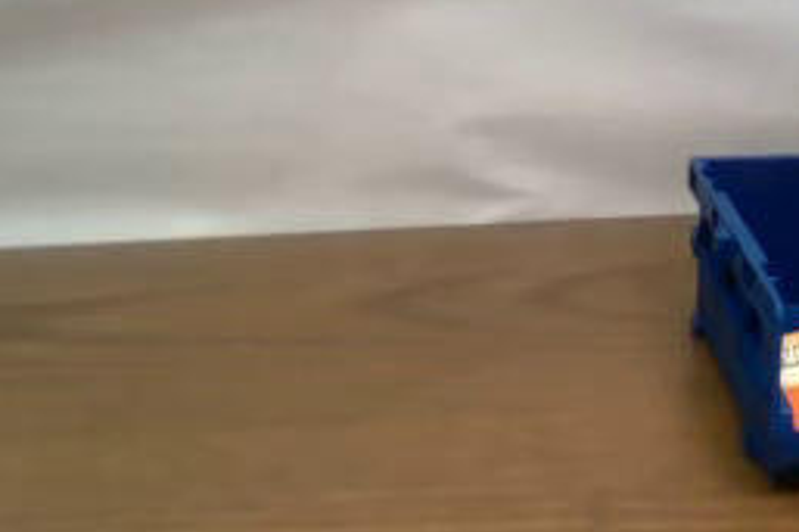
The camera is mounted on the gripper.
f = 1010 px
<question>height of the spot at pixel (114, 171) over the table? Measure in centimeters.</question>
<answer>4.7 cm</answer>
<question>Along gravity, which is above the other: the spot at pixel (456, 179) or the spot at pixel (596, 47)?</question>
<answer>the spot at pixel (596, 47)</answer>
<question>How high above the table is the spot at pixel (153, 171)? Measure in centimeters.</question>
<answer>4.6 cm</answer>
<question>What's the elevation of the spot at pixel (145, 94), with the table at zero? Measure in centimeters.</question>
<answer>9.1 cm</answer>
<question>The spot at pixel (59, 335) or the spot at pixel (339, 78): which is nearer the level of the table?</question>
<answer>the spot at pixel (59, 335)</answer>
